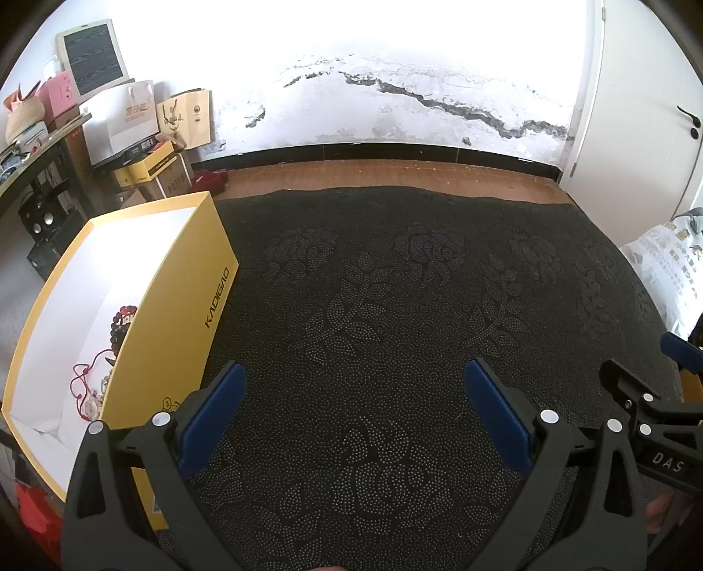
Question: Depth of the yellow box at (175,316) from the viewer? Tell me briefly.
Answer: Depth: 182 mm.

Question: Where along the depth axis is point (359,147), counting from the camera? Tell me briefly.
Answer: It's roughly 1394 mm from the lens.

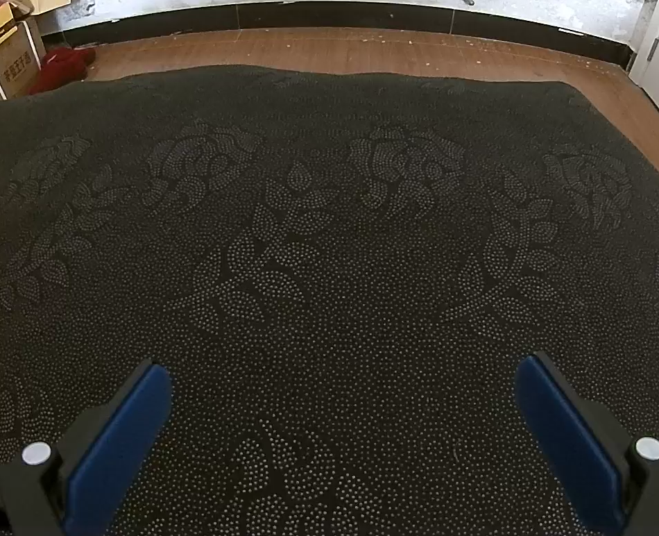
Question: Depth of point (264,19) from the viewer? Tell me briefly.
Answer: Depth: 1354 mm.

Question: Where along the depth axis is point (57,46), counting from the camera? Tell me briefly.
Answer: It's roughly 1368 mm from the lens.

